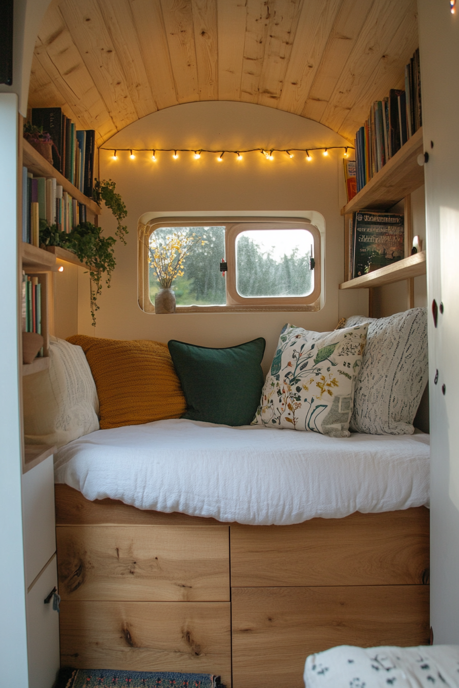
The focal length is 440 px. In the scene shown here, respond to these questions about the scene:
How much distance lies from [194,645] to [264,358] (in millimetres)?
1285

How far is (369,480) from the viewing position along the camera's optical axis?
4.27ft

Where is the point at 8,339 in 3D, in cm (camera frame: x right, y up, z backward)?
(-56, 1, -112)

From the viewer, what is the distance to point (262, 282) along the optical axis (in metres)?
2.47

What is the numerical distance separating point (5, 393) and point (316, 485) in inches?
34.7

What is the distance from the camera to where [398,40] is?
1.65m

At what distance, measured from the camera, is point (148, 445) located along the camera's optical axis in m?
1.44

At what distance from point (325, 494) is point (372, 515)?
170 millimetres

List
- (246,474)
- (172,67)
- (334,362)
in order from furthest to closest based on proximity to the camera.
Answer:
(172,67) → (334,362) → (246,474)

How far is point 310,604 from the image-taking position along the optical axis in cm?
132

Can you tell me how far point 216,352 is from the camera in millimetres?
2049

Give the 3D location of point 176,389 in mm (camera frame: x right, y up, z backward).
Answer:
(-232, -203, -1965)

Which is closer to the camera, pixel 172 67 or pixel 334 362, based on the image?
pixel 334 362

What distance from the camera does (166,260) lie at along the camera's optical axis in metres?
2.46

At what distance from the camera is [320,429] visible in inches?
64.1

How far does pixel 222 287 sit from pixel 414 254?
3.95ft

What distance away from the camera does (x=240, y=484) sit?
1.29 m

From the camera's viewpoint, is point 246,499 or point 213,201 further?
point 213,201

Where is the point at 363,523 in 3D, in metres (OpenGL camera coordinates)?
(0.40, -0.54, -1.33)

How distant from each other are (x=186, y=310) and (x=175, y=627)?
1.51 metres

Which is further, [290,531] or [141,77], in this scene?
[141,77]

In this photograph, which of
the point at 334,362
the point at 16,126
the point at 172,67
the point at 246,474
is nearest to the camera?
the point at 16,126

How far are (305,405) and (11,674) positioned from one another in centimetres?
117
